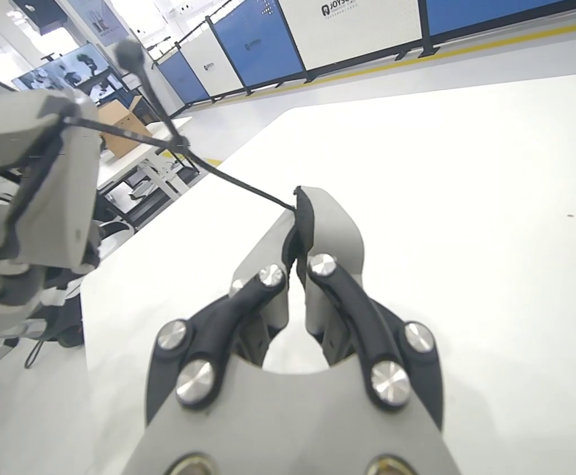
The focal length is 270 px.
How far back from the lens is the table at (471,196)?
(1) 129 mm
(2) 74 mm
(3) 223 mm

3

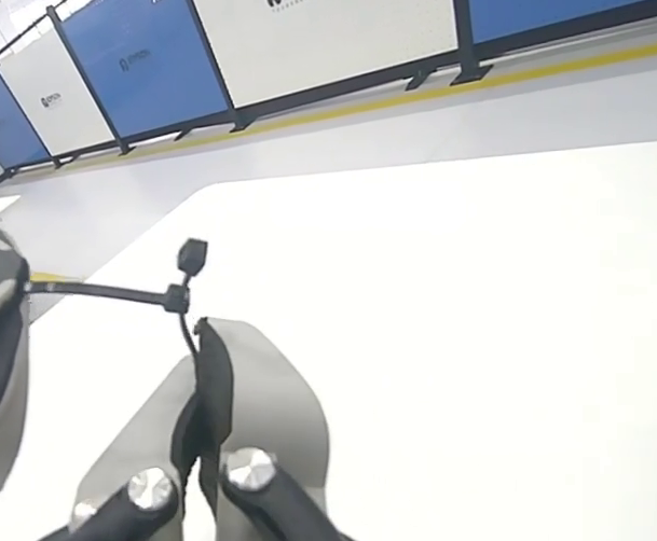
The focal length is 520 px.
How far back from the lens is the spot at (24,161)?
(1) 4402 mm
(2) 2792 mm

1

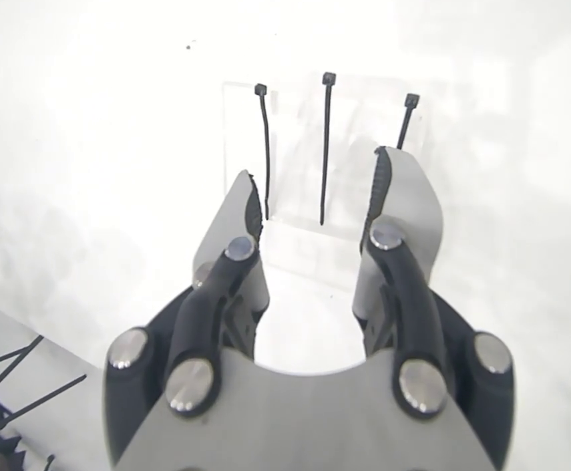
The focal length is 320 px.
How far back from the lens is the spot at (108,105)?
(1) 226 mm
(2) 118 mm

1

